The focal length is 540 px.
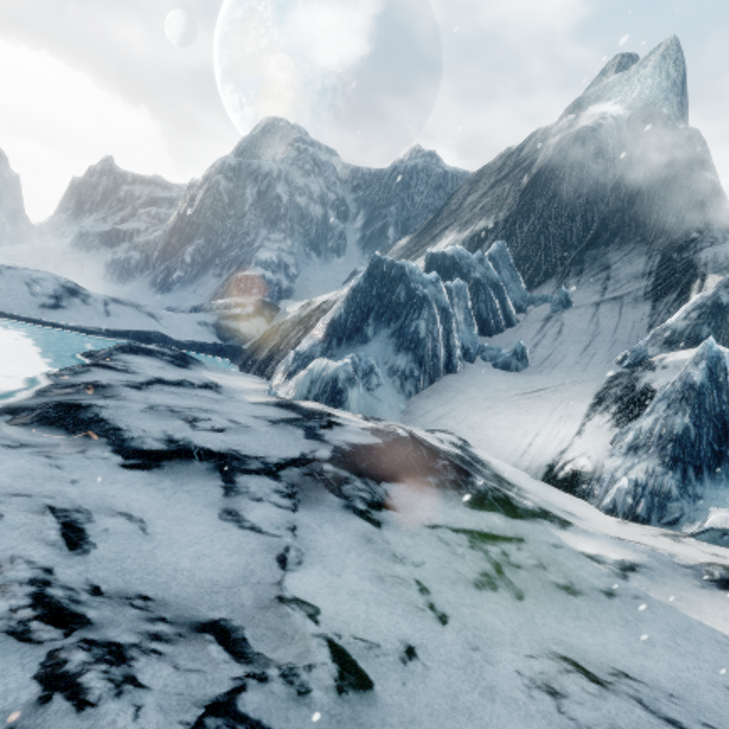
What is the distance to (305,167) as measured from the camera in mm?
76295

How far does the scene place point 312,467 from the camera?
34.2 feet

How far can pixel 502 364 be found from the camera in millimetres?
27067

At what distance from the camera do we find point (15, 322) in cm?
2833

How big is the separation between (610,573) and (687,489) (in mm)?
7758

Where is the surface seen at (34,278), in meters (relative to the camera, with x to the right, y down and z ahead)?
(-23.12, -6.00, 35.98)

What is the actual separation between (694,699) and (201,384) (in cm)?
1743

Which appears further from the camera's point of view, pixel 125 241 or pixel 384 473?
pixel 125 241

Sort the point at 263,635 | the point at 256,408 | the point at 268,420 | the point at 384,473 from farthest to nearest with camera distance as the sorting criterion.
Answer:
the point at 256,408 → the point at 268,420 → the point at 384,473 → the point at 263,635

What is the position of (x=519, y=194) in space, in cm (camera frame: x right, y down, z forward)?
(1124, -1249, 4131)

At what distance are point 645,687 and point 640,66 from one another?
5700 cm

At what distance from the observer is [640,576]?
33.2 ft

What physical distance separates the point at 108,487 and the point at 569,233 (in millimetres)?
37659

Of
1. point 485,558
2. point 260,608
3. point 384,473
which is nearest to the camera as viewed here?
point 260,608

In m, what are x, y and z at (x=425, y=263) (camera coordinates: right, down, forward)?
(3.59, -6.16, 33.72)

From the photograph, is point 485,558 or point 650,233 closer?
point 485,558

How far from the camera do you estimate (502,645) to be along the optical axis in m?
6.52

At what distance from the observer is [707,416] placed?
17766mm

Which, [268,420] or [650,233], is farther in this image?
[650,233]

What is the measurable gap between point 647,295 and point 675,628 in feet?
93.9

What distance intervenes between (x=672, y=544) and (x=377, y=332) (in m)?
15.3

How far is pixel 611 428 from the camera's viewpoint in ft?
64.4

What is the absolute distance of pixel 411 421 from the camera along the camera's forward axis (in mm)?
21134
